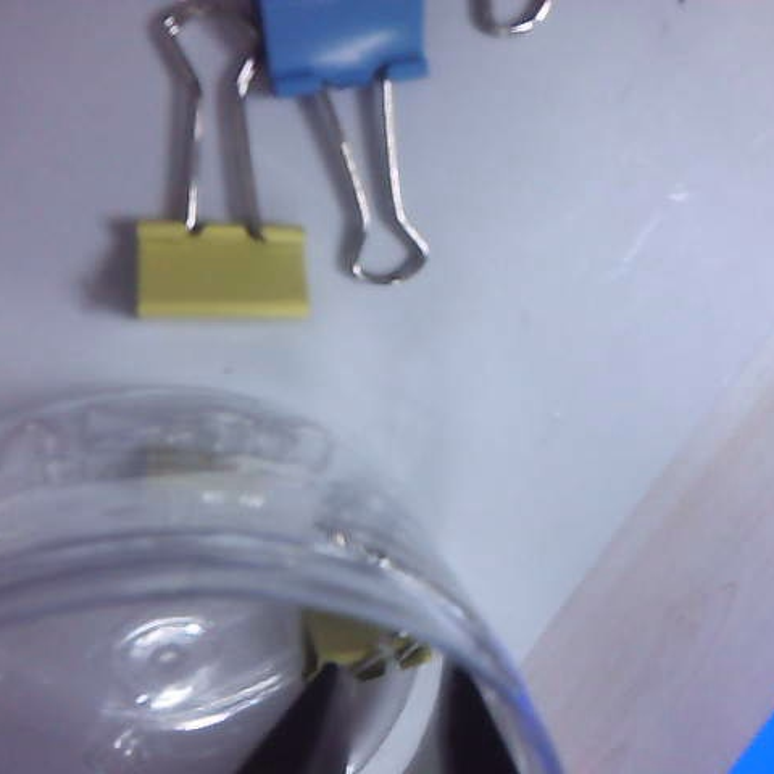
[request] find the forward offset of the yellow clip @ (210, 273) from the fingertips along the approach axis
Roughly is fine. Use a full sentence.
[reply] Projected onto the approach axis, the distance from the fingertips to the yellow clip @ (210, 273) comes to 0.05 m.
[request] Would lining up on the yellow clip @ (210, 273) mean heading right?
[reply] no
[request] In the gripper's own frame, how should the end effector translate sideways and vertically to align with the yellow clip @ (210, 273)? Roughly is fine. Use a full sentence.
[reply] Aligning the claw with the yellow clip @ (210, 273) in the tool frame takes 0.03 m to the left and 0.04 m up.
